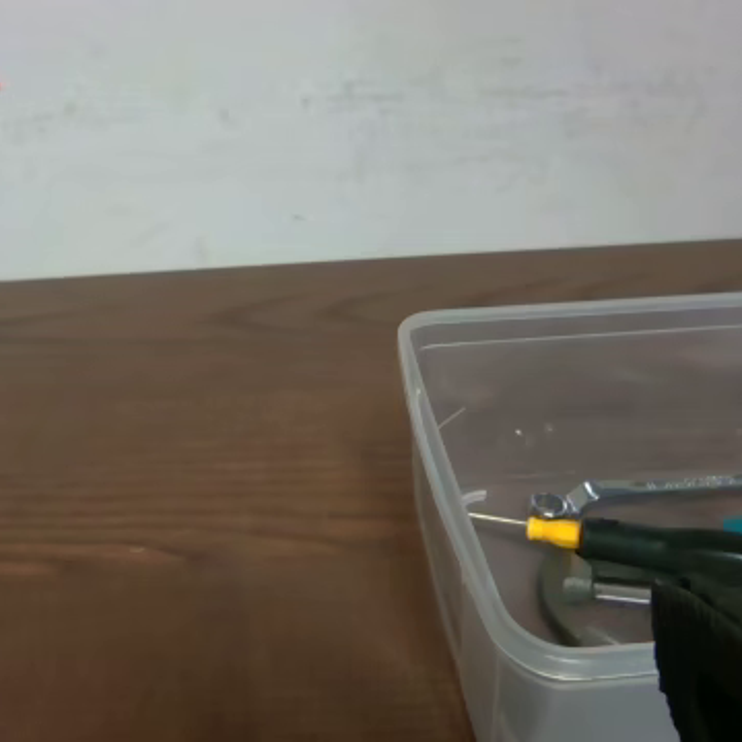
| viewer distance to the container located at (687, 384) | 34 cm |
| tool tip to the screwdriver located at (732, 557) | 24 cm |
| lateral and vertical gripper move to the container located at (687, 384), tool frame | 18 cm to the right, then 9 cm down |
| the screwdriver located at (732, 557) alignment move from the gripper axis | 16 cm to the right, then 11 cm down |
